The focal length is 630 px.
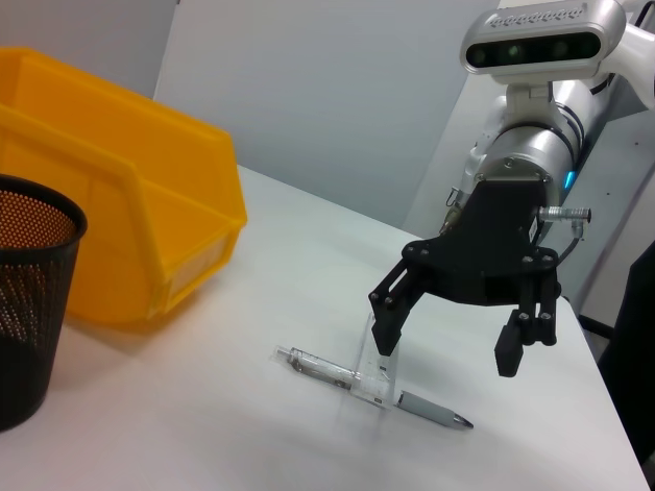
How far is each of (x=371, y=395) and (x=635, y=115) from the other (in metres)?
1.74

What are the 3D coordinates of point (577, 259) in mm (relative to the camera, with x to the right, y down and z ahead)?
(789, 43, 2030)

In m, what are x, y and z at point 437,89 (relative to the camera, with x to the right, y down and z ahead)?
(0.152, -0.217, 0.886)

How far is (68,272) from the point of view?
306 mm

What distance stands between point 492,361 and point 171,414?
0.32 metres

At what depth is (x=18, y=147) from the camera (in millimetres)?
378

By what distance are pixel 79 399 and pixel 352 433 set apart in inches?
6.57

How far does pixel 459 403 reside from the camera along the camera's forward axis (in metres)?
0.49

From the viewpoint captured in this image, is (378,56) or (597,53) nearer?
(597,53)

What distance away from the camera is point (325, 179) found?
923 millimetres

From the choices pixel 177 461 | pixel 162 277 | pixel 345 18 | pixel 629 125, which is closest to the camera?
pixel 177 461

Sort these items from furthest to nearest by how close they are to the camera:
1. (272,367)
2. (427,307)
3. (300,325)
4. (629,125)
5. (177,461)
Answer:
1. (629,125)
2. (427,307)
3. (300,325)
4. (272,367)
5. (177,461)

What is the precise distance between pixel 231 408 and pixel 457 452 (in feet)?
0.51

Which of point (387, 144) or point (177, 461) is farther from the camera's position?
point (387, 144)

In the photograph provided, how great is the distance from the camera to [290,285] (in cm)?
57.2

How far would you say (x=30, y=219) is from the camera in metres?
0.34

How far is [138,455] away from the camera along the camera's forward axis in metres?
0.33

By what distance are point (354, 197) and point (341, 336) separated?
0.44 metres

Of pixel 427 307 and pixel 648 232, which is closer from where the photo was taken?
pixel 427 307

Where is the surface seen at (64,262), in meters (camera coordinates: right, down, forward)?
(-0.122, 0.008, 0.295)

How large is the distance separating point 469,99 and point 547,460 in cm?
223.3

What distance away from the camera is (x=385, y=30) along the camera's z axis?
0.85 m

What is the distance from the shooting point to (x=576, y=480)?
0.45 meters
